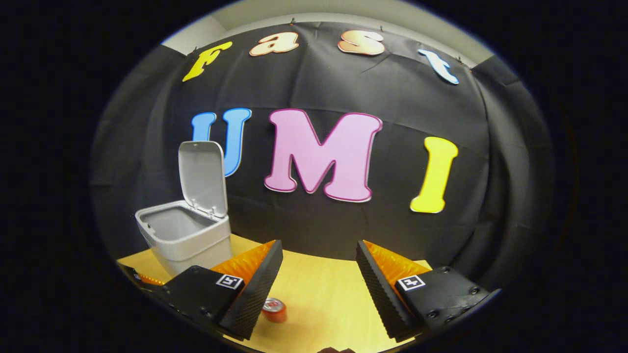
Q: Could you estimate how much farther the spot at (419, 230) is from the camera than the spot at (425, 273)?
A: 403 millimeters.
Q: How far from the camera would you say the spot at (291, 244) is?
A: 566 millimeters.
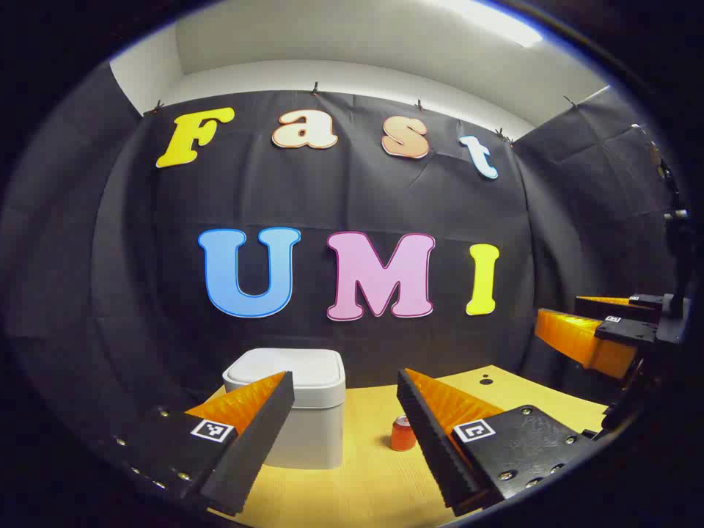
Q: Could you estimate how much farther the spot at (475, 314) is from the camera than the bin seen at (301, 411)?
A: 499 millimeters.
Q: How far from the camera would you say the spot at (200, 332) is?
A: 647 millimeters.
